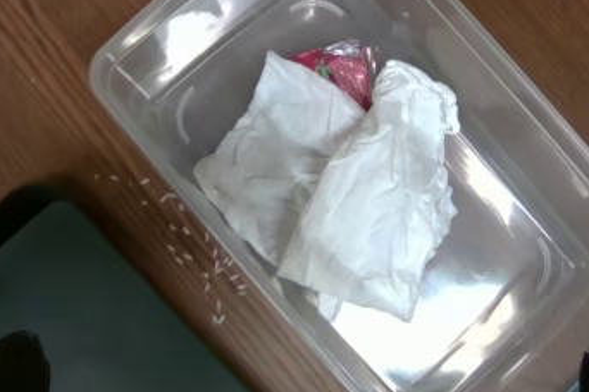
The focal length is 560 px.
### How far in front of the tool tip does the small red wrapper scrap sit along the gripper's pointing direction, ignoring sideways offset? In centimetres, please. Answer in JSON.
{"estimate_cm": 30.9}

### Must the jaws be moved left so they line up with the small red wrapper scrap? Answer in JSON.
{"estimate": false}

